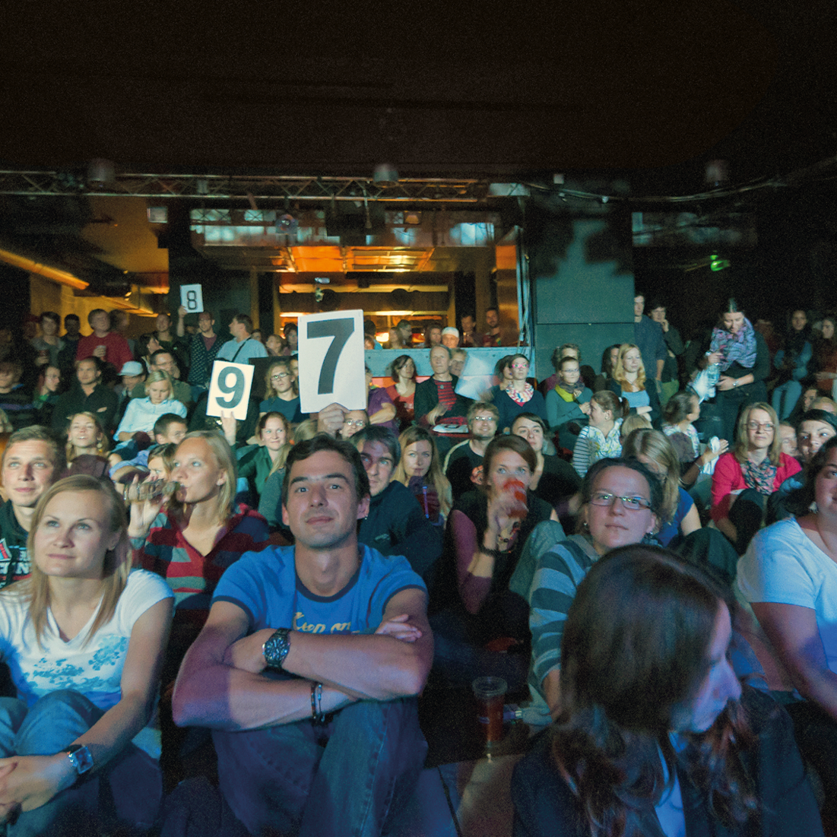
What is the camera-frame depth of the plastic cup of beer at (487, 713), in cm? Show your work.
Edges: (486, 675), (500, 740)
Physical size across the view: about 23.3 cm
Apparent size = sqrt((500 - 486)^2 + (740 - 675)^2) = 66 px
Focal length: about 700 px
Distance from the camera = focal length * physical size / apparent size = 700 * 23.3 / 66 = 247.1 cm
